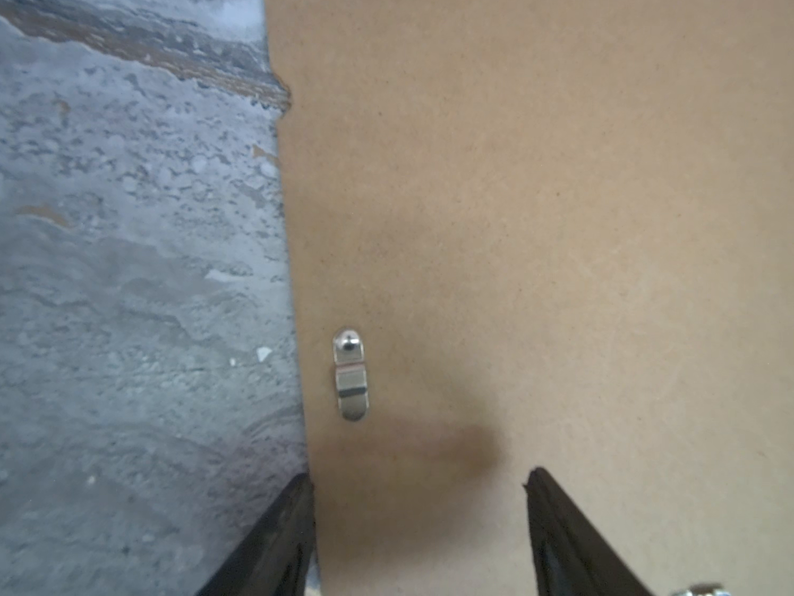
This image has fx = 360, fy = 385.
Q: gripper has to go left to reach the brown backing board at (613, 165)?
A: No
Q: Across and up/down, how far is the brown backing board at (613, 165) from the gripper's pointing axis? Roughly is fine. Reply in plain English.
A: The sideways and vertical offset from the gripper's axis to the brown backing board at (613, 165) is 6 cm to the right and 7 cm up.
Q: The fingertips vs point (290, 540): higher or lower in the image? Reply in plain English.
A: In the image, the fingertips appear higher than point (290, 540).
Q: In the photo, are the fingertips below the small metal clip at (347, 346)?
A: Yes.
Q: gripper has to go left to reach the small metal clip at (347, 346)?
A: Yes
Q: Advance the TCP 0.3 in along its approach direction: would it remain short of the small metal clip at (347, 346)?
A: Yes
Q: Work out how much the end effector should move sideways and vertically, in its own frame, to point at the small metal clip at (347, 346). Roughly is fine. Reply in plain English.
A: The sideways and vertical offset from the gripper's axis to the small metal clip at (347, 346) is 2 cm to the left and 3 cm up.
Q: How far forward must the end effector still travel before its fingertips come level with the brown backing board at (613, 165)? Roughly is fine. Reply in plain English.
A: In the gripper's forward direction, the gap from the tips to the brown backing board at (613, 165) measures 5 cm.
